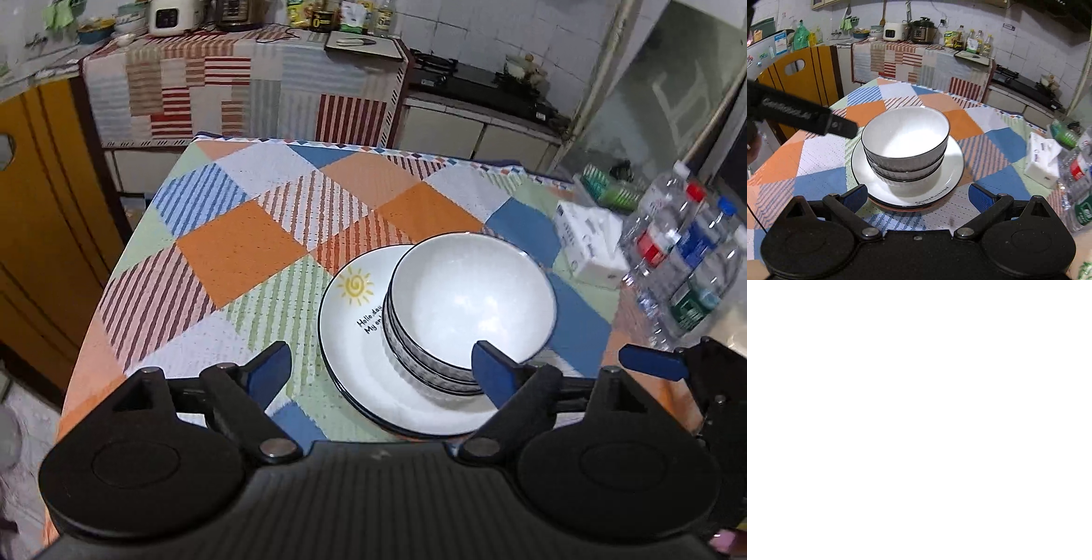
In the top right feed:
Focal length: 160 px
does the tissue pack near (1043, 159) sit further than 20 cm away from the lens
yes

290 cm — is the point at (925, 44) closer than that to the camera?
yes

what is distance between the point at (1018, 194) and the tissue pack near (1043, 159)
around 11.0 cm

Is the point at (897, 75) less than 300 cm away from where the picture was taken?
yes

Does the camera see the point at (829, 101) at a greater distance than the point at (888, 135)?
yes

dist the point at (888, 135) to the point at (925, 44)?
around 141.0 cm

